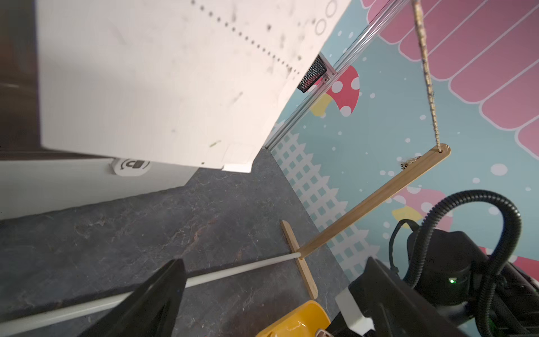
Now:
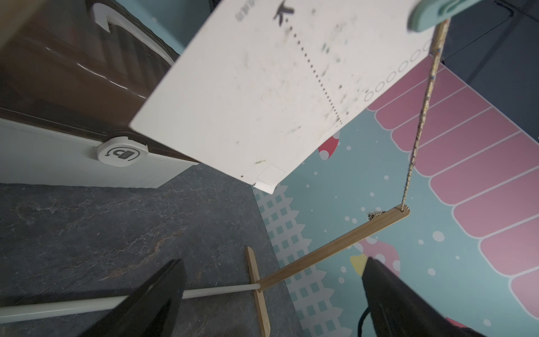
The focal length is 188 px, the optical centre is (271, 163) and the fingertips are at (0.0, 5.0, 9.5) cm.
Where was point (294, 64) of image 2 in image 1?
[185, 19]
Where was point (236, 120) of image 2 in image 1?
[154, 110]
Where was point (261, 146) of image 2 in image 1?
[204, 129]
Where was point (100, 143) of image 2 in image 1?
[112, 160]
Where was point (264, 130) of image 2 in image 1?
[196, 111]
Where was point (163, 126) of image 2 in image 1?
[80, 137]
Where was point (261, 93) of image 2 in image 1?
[165, 69]
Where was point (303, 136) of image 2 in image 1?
[252, 103]
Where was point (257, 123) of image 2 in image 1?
[182, 106]
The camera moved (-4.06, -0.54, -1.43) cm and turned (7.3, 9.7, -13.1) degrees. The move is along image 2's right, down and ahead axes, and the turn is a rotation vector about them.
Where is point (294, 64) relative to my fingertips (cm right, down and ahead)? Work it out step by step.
In image 1: (185, 19)
Lens distortion: small
With the camera's turn undone = (185, 19) rotated by (-7.3, -9.7, 13.1) degrees = (187, 26)
Disparity in x = 187 - 294 = -107 px
Pixels from centre = 187 - 271 = -84 px
Depth = (focal length * move right - pixels from centre * move ahead) / disparity = (188 * (-4.06) - (-84) * (-1.43)) / (-107) = (-763.28 - 120.12) / (-107) = -883.4 / (-107) = 8.3 cm
Right of the camera ≈ 1.0 cm
Down from the camera ≈ -4.1 cm
From the fingertips = (right, down, depth) - fingertips = (1.0, -4.1, 8.3) - (0.0, 5.0, 9.5) = (1.0, -9.1, -1.2) cm
Between the fingers? no
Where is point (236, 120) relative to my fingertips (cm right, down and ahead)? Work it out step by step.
In image 1: (154, 110)
Lens distortion: small
With the camera's turn undone = (154, 110) rotated by (-7.3, -9.7, 13.1) degrees = (125, 99)
Disparity in x = 125 - 236 = -111 px
Pixels from centre = 125 - 271 = -146 px
Depth = (focal length * move right - pixels from centre * move ahead) / disparity = (188 * (-4.06) - (-146) * (-1.43)) / (-111) = (-763.28 - 208.78) / (-111) = -972.06 / (-111) = 8.8 cm
Right of the camera = (x - centre x) * depth / focal length = (236 - 271) * 8.8 / 188 = -1.6 cm
Down from the camera = (y - centre y) * depth / focal length = (120 - 163) * 8.8 / 188 = -2.0 cm
From the fingertips = (right, down, depth) - fingertips = (-1.6, -2.0, 8.8) - (0.0, 5.0, 9.5) = (-1.6, -7.0, -0.7) cm
Between the fingers? no
